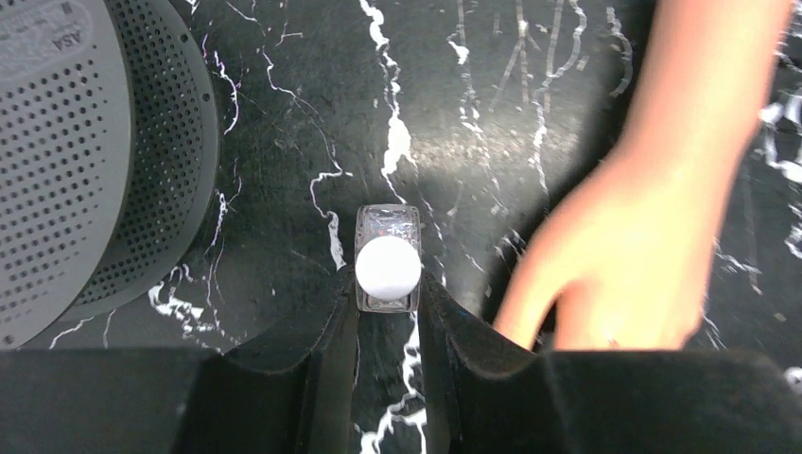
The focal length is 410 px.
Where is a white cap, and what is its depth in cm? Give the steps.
Pixel: (388, 259)
Endpoints: (356, 268), (420, 268)
Size in the image = 420 - 356 = 64 px
True size ~ 1.5 cm
Distance = focal length * true size / size in the image = 410 * 1.5 / 64 = 9.6 cm
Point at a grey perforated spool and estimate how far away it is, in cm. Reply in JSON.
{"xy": [65, 95], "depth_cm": 14.1}
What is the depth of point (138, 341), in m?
0.222
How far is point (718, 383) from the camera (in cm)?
3.2
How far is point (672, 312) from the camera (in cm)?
16.6
